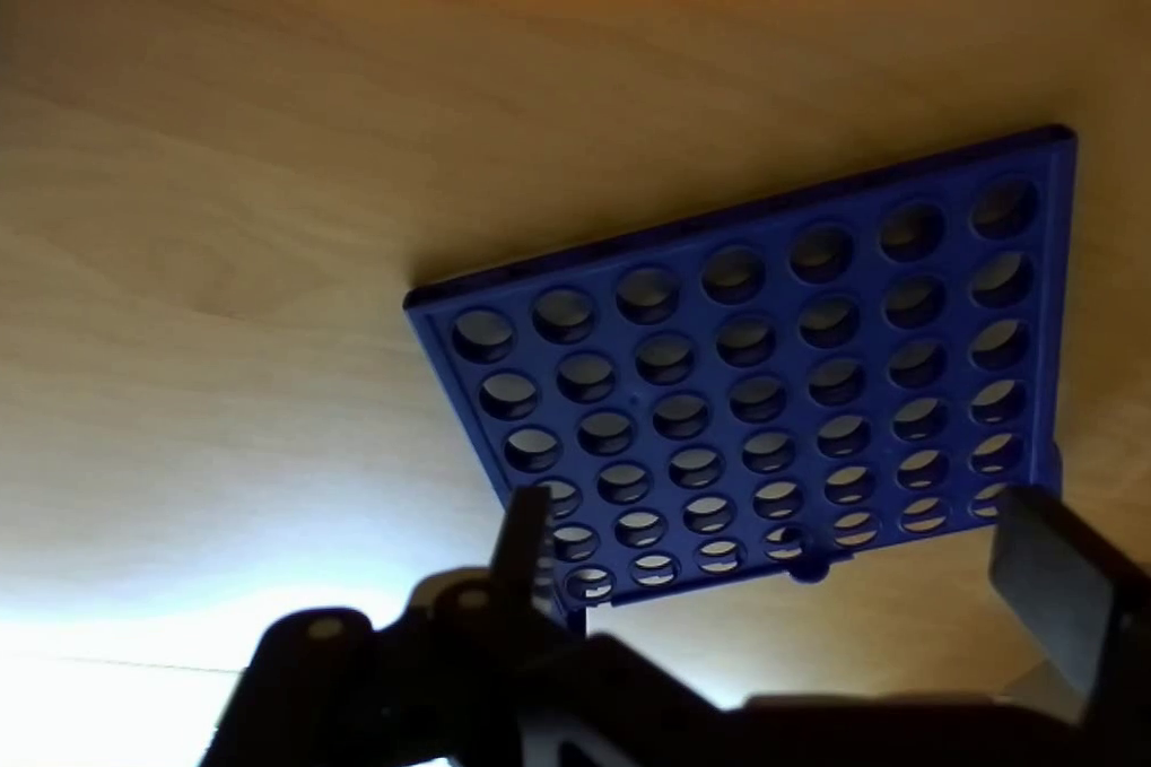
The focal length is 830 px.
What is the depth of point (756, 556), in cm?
43.8
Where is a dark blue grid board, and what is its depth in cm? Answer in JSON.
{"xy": [920, 244], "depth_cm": 32.6}
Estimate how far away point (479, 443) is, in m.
0.374
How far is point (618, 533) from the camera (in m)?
0.426
